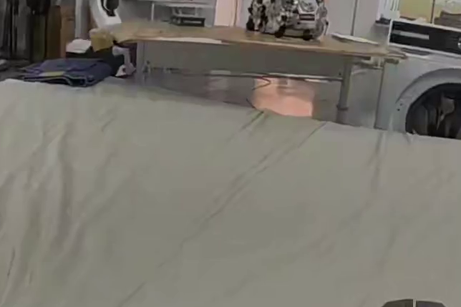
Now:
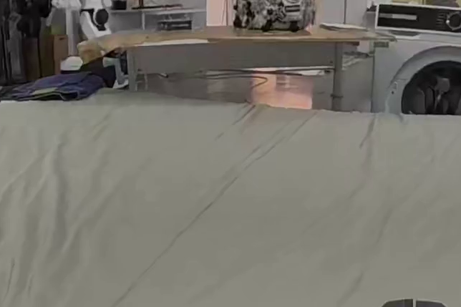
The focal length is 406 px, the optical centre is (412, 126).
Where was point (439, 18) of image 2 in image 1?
[451, 40]
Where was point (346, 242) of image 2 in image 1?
[354, 261]
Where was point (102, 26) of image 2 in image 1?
[112, 11]
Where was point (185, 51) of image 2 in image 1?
[195, 49]
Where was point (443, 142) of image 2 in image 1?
[449, 166]
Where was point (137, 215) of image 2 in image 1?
[144, 214]
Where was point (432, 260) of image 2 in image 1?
[438, 285]
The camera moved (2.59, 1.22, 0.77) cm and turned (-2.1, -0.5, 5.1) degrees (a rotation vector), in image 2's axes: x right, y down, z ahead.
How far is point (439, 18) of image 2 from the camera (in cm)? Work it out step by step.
Match in image 1: (451, 40)
Lens distortion: small
With the camera's turn undone = (451, 40) rotated by (2.1, 0.5, -5.1) degrees = (446, 21)
Disparity in x = 446 - 439 = 7 px, too small to triangulate
Estimated depth ~ 146.0 cm
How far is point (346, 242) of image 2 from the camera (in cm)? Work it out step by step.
Match in image 1: (354, 261)
Lens distortion: too large to triangulate
Estimated depth ~ 45.8 cm
